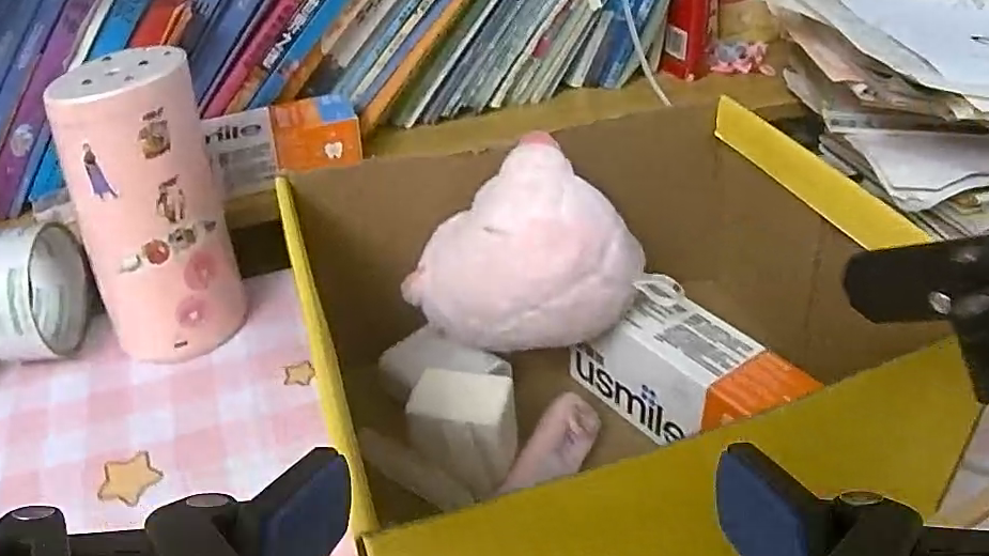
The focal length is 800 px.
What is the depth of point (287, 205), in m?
0.33
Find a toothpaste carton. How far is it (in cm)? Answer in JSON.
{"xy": [684, 369], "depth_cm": 33.7}
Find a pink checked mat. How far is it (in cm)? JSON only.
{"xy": [0, 470], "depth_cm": 35.3}
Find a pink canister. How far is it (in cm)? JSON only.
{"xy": [144, 203], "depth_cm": 37.9}
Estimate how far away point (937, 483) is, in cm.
30.6
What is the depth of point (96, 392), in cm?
40.8
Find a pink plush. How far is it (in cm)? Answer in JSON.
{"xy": [529, 262], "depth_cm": 32.1}
